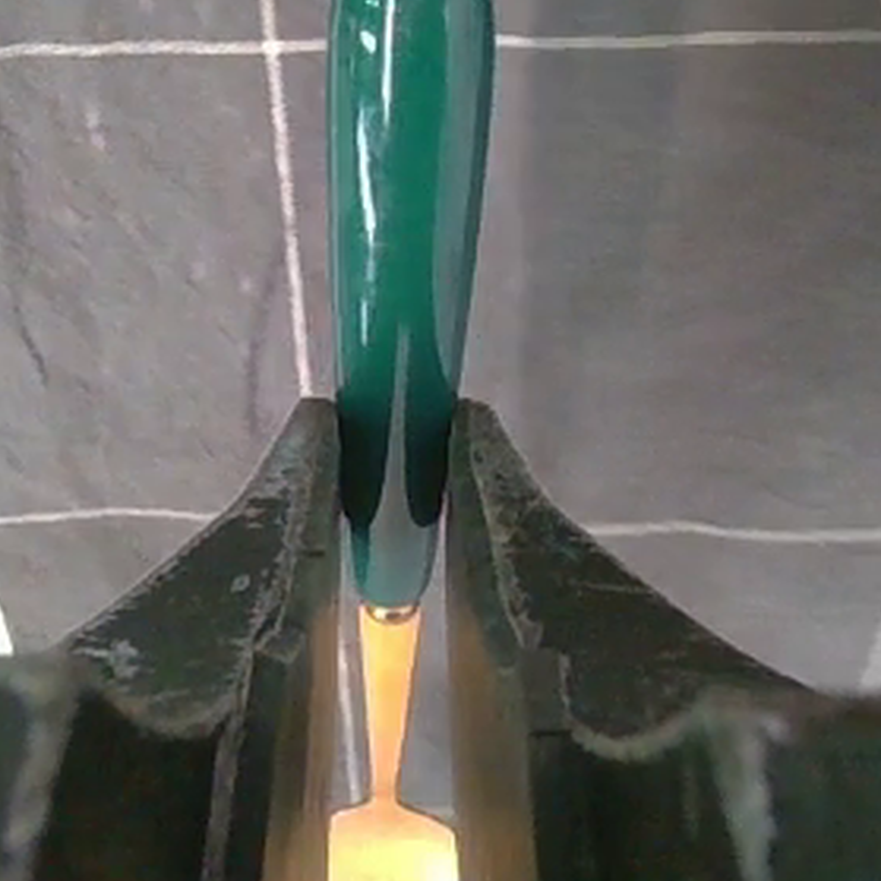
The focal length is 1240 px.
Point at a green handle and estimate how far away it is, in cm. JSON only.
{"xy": [412, 1], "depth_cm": 11.0}
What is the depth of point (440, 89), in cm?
11.4
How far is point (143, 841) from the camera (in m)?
0.043
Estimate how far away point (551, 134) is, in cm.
16.7
